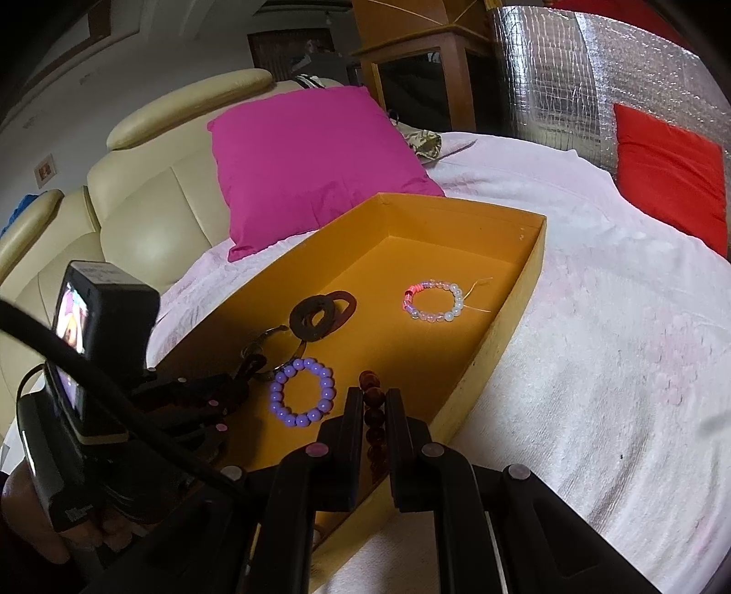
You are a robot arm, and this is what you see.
Query: Estimate the true distance between the spot at [505, 223] and the spot at [226, 432]. (in m)
Result: 0.282
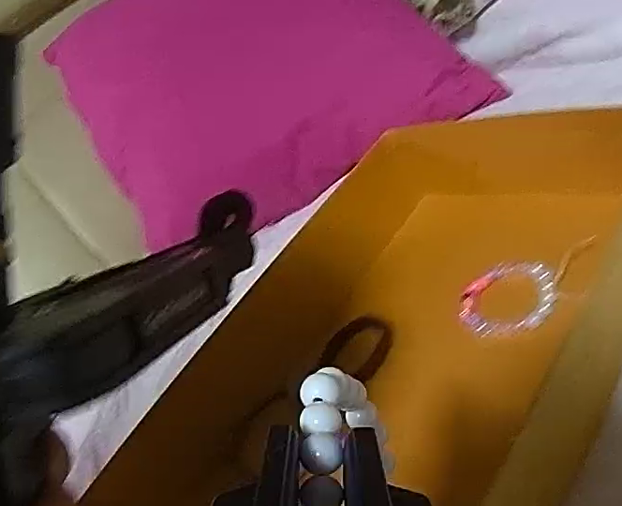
Query: Estimate the true distance between the spot at [270, 170] and the spot at [574, 349]. (in m)
Result: 0.377
